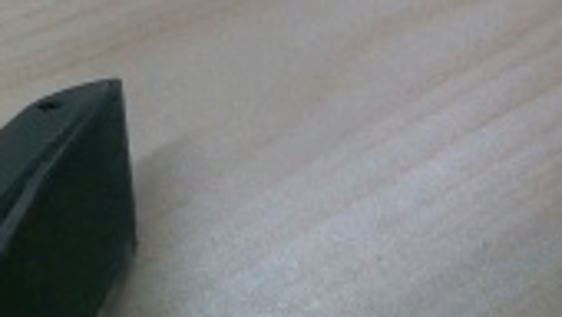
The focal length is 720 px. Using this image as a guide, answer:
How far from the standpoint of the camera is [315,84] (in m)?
0.140

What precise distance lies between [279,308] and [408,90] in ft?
0.156

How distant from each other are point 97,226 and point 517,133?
81 mm

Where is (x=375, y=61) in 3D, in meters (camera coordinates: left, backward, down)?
(-0.019, -0.141, -0.020)

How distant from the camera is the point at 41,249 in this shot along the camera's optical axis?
7.8cm

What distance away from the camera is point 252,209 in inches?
5.19

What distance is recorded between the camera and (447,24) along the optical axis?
143 mm

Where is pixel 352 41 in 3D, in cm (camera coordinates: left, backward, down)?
(-1.5, -14.3, -2.4)

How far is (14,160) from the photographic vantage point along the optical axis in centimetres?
7.8

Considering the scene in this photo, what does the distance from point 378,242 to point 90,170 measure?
0.057 m

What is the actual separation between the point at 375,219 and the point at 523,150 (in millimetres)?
31

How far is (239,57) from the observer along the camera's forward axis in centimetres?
14.3

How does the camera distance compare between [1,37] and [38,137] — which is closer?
[38,137]

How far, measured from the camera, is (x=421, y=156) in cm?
13.3

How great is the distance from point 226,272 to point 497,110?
5.9cm

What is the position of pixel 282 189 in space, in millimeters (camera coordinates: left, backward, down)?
(-1, -133, 5)

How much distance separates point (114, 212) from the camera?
97mm

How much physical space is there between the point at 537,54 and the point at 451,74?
1.8 centimetres

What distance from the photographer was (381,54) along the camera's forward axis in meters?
0.141
